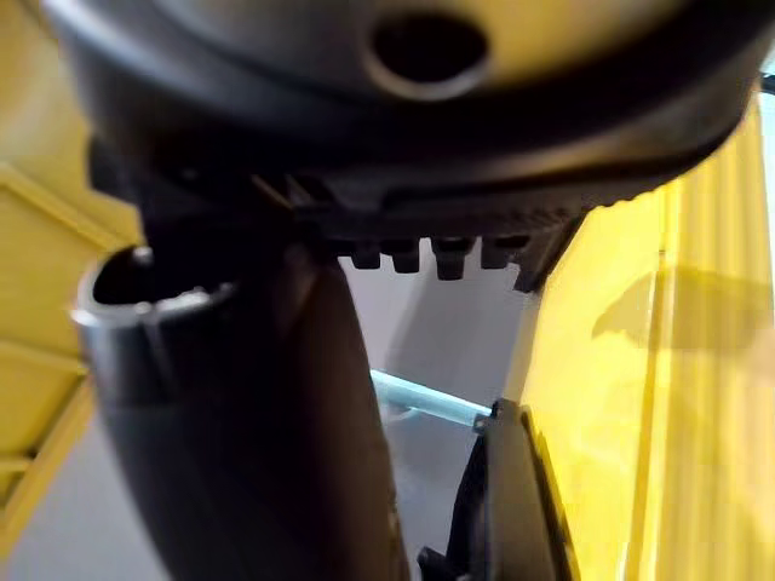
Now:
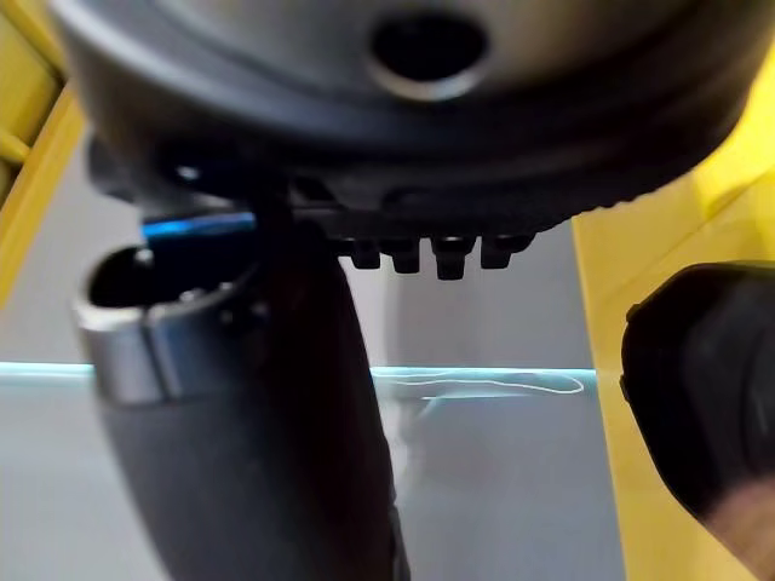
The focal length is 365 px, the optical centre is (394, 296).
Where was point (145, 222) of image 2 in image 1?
on the gripper
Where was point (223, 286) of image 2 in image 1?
on the gripper
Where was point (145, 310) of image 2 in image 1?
on the gripper
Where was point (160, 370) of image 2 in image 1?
on the gripper
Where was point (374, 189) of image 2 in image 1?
on the gripper
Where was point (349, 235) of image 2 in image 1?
on the gripper
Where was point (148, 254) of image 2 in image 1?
on the gripper
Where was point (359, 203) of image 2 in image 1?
on the gripper
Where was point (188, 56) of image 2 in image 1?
moved
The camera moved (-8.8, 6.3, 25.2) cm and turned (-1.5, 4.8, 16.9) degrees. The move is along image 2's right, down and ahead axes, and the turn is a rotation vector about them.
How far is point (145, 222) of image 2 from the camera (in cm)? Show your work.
In image 1: it moves with the camera, so can't triangulate
Depth ≈ 5.9 cm
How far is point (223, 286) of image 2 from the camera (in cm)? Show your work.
In image 1: it moves with the camera, so can't triangulate
Depth ≈ 4.8 cm
